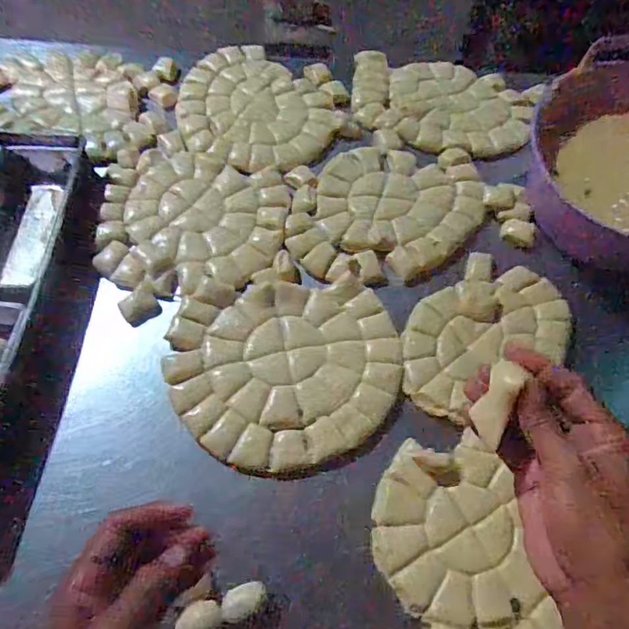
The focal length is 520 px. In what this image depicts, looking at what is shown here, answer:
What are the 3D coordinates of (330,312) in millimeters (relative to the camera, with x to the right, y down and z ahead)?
(18, -3, 590)

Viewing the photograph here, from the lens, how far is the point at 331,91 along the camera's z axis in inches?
29.70

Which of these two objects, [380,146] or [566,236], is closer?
[566,236]

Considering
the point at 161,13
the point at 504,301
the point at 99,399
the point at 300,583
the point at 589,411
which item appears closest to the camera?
the point at 589,411

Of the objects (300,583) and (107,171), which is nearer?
(300,583)

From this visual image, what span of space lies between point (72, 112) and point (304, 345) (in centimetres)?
46.9

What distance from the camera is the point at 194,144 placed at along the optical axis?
27.48 inches

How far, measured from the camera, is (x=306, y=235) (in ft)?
2.09

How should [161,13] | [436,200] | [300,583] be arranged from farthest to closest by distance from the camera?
[161,13], [436,200], [300,583]

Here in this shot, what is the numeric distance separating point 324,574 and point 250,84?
2.089 ft

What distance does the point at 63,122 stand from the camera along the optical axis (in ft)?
2.31

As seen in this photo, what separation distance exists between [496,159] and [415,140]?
4.38 inches

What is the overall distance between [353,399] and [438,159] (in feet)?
1.18

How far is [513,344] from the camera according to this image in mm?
577

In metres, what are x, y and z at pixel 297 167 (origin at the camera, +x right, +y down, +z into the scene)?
(-0.023, -0.194, 0.686)

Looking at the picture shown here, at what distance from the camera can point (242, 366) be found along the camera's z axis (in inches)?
22.01

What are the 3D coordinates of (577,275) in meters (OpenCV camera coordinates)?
(0.308, -0.046, 0.610)

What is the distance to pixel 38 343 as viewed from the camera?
1.753 ft

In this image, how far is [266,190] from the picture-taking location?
664 mm

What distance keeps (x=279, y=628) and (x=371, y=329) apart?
302 millimetres

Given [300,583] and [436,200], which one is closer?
[300,583]

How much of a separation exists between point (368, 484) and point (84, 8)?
0.89 metres

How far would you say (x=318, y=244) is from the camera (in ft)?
2.08
